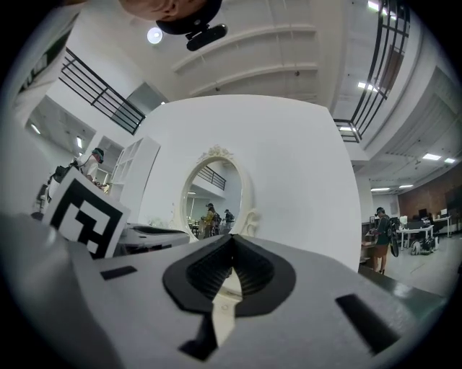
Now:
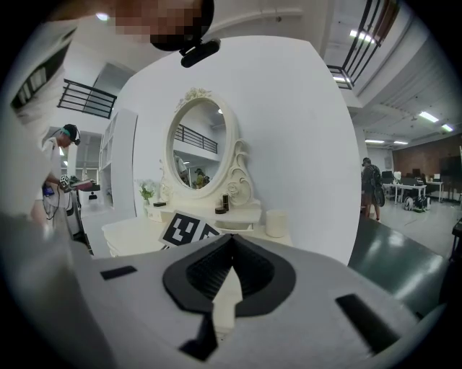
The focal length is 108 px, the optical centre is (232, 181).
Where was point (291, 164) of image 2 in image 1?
[296, 238]
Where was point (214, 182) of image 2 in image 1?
hidden
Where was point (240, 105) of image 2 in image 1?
[257, 173]
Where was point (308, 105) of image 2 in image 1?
[320, 181]
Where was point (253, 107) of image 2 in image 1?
[269, 178]
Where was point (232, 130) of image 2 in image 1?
[247, 200]
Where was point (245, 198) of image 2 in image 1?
hidden
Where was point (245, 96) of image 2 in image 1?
[264, 165]
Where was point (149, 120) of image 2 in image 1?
[170, 157]
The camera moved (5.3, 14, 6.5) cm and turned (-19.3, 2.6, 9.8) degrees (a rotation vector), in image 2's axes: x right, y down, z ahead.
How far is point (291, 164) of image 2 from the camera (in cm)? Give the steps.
Match in image 1: (296, 238)
Lens distortion: too large to triangulate
Depth by eye ~ 47.2 cm
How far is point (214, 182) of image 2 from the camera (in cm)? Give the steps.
Match in image 1: hidden, so can't triangulate
Depth by eye ~ 53.6 cm
